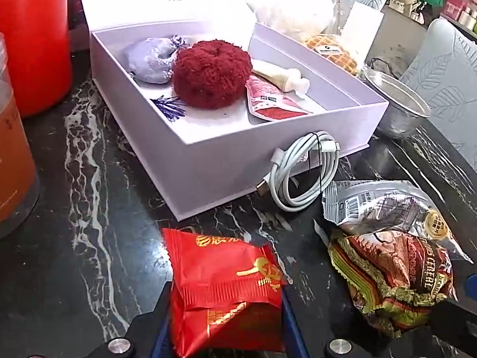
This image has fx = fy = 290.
Turning the photo upside down by spinning it 180 degrees, on which side would the metal bowl at <406, 111> appear, left or right?
A) right
B) left
B
Suppose the photo is turned upside down. Does the red packet at <226, 282> end up nearer the top than the red pompom at <210, 72>?
A) yes
B) no
A
Measuring x from the photo's centre, increasing to the right, is the metal bowl at <406, 111>'s horizontal error positive or negative?
A) negative
B) positive
B
Suppose the image is mirrored top-to-bottom; is the red pompom at <210, 72> then positioned lower in it than the red packet at <226, 282>?
A) yes
B) no
A
